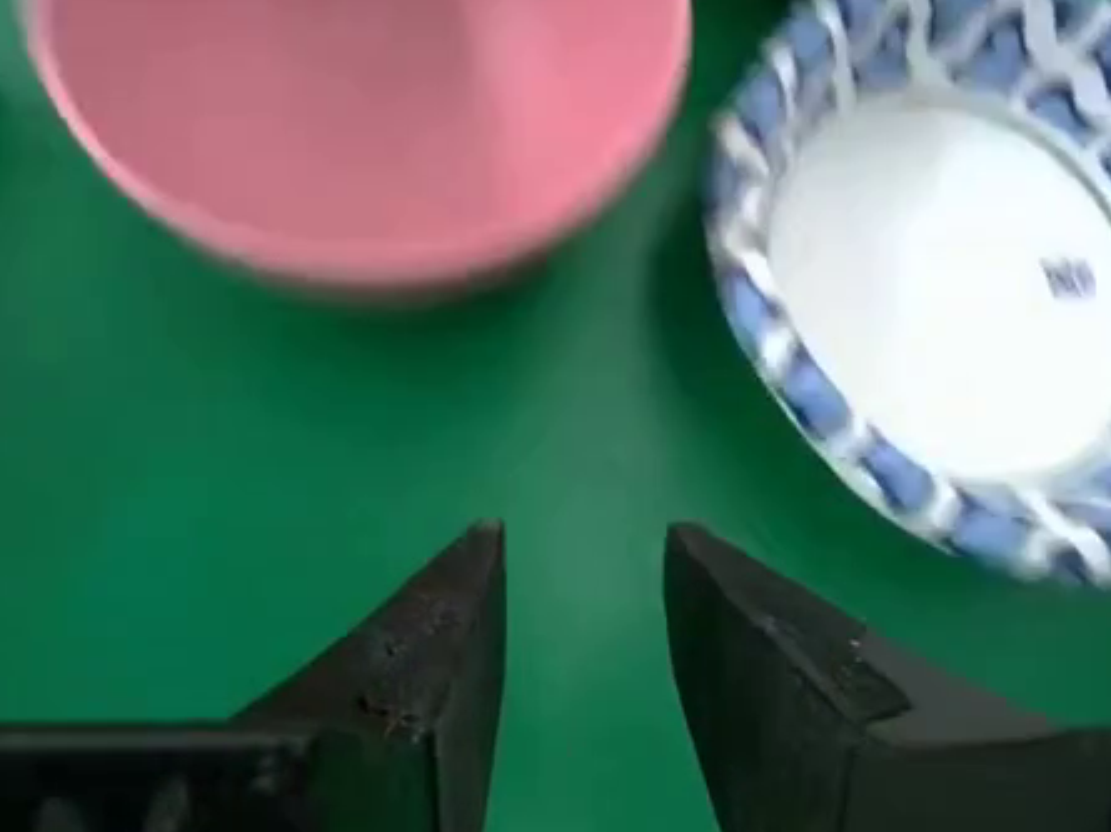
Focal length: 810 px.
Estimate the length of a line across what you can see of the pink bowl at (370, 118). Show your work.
True span: about 12.7 cm
Edges: (68, 123), (665, 123)
Span in pixels = 665 - 68 = 597 px
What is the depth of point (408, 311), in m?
0.242
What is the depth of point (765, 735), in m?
0.073
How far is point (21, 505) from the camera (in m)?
0.219
